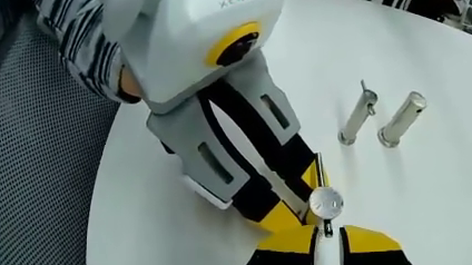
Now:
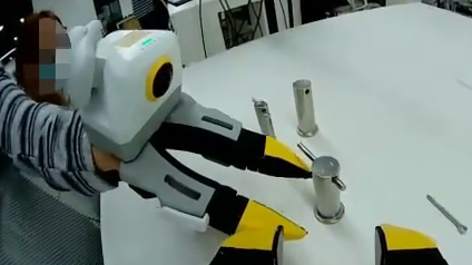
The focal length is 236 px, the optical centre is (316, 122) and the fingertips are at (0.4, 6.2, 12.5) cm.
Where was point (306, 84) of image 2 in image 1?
[422, 102]
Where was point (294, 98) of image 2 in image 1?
[401, 106]
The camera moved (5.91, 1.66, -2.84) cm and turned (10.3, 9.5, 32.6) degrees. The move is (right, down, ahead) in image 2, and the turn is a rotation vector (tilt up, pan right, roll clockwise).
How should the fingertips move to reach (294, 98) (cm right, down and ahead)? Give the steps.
Same point in image 1: (401, 106)
Lens distortion: small
With the camera's turn undone = (401, 106) rotated by (-10.3, -9.5, -32.6) degrees = (351, 116)
Disparity in x = 351 - 294 = 57 px
Pixels from centre = 351 - 316 = 35 px
Depth = (focal length · move right - pixels from centre · move ahead) / disparity = (236 · 5.91 - 35 · (-2.84)) / 57 = (1394.76 - (-99.4)) / 57 = 1494.16 / 57 = 26.2 cm
Right of the camera = (x - centre x) · depth / focal length = (294 - 316) · 26.2 / 236 = -2.4 cm
Down from the camera = (y - centre y) · depth / focal length = (98 - 122) · 26.2 / 236 = -2.7 cm
Offset = (right, down, depth) - fingertips = (-2.4, -2.7, 26.2) - (0.4, 6.2, 12.5) = (-2.8, -8.9, 13.7) cm
Would the fingertips close on that exact spot? no
